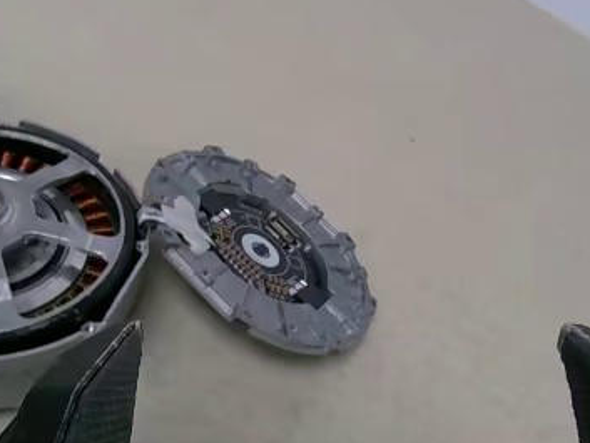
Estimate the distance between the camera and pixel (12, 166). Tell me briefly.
196mm from the camera.
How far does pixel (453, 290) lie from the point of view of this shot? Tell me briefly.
Approximately 249mm.
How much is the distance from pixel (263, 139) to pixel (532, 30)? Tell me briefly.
355mm
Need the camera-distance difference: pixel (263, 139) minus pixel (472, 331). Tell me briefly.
43mm farther.
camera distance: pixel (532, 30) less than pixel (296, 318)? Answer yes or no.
No
